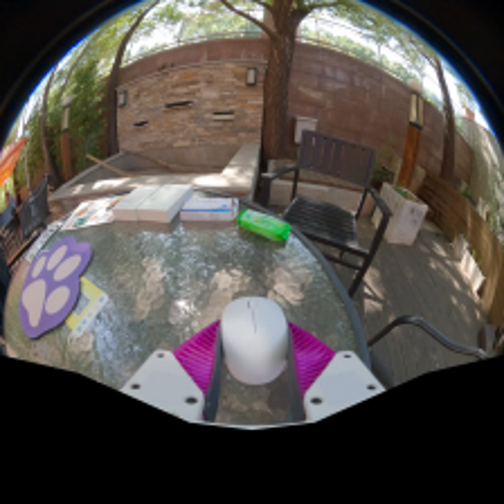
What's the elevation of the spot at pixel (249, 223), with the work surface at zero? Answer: 0.016 meters.
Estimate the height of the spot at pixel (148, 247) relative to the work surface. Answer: 0.000 meters.
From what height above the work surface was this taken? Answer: 0.193 meters.
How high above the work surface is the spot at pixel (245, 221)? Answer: 0.017 meters.
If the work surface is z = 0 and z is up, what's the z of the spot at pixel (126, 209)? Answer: 0.025 meters.
